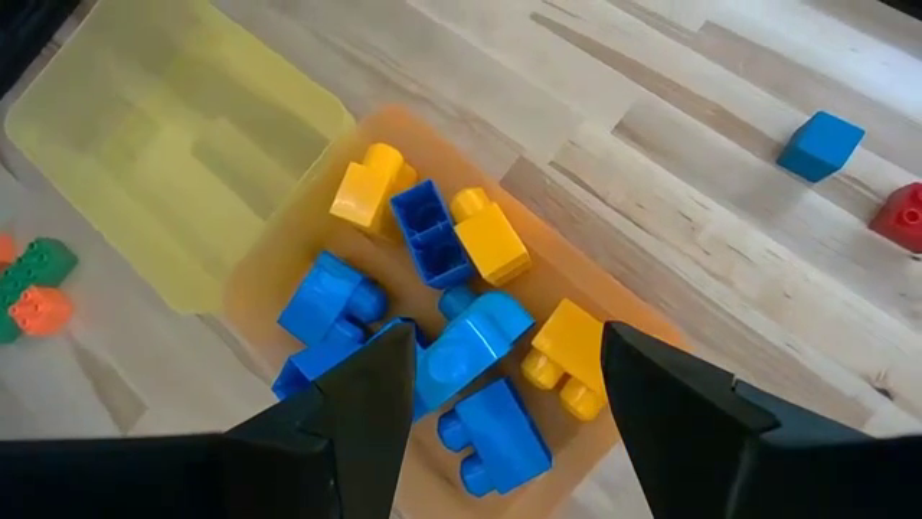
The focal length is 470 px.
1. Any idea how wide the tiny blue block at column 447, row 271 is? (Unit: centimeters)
3.1
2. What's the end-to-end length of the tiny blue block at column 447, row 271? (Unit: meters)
0.070
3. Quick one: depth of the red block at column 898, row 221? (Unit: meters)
0.293
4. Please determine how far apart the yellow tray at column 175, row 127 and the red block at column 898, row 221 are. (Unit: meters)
0.568
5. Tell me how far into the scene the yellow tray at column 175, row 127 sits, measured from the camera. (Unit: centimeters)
42.9
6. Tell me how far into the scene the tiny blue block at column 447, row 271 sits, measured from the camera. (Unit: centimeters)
30.9
